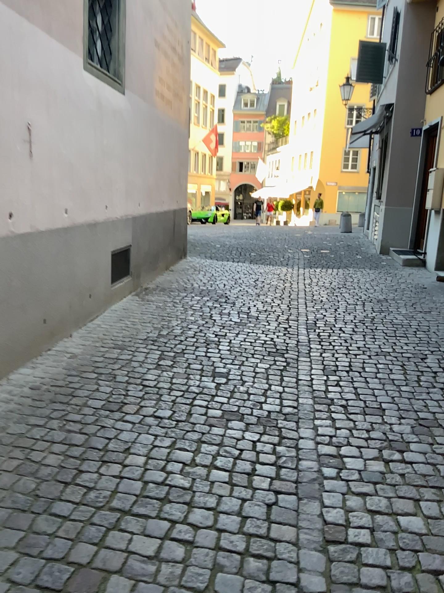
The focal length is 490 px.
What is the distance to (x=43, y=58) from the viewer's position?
10.7 ft

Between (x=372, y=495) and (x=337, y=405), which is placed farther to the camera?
(x=337, y=405)

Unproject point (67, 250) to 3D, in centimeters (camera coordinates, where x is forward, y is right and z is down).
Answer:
(388, -122, -31)

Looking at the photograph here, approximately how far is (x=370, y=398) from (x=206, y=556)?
67.7 inches

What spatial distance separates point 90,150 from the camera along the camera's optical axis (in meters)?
4.25

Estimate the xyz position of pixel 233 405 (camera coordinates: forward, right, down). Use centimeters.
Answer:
(290, 7, 68)

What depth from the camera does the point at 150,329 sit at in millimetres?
4270

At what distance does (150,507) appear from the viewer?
75.4 inches

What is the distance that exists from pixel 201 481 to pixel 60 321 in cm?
212

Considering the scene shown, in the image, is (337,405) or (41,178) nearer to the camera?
(337,405)

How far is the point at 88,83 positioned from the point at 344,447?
3.54 m

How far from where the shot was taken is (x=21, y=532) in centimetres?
173

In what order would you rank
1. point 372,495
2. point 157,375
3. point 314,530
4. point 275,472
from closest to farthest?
point 314,530, point 372,495, point 275,472, point 157,375

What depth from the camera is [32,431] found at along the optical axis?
94.6 inches

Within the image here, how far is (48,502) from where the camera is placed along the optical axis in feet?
6.20

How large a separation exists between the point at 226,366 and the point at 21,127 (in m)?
2.05

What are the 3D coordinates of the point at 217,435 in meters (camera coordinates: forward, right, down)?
(2.52, -0.02, 0.75)

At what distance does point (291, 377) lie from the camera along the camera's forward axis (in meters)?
3.40

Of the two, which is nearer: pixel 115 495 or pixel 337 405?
pixel 115 495

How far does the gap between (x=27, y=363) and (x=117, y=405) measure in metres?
0.89

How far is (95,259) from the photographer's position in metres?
4.60

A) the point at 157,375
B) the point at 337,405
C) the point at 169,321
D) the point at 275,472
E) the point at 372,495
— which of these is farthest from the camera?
the point at 169,321

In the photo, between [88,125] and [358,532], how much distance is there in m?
3.67
